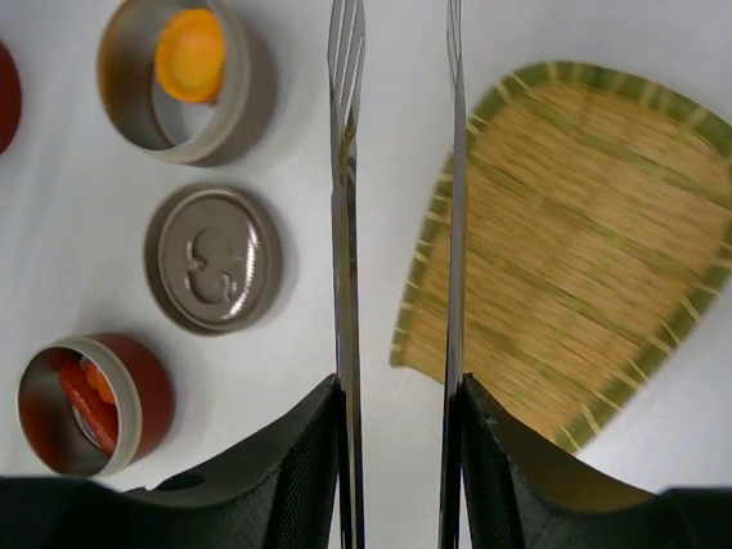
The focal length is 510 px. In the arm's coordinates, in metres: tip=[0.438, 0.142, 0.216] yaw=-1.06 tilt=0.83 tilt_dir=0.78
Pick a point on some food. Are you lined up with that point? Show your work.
Food: pixel (98, 414)
Where the gripper would land if lowered vertically: (481, 324)
Error right in the picture ≈ -0.306 m
Error up in the picture ≈ -0.085 m
Picture right, in the arm's axes = (cos(yaw), sin(yaw)) = (cos(-1.06), sin(-1.06)) = (0.489, -0.872)
Picture up, in the arm's axes = (-sin(yaw), cos(yaw)) = (0.872, 0.489)
Move = error right × picture right + error up × picture up = -0.306 × (0.489, -0.872) + (-0.085) × (0.872, 0.489) = (-0.224, 0.225) m
Goal = tip + move = (0.438, 0.142) + (-0.224, 0.225) = (0.214, 0.367) m
Distance to move = √((-0.224)² + 0.225²) = 0.317 m
Lined up (within 0.02 m)? 0.317 ≥ 0.02, so no
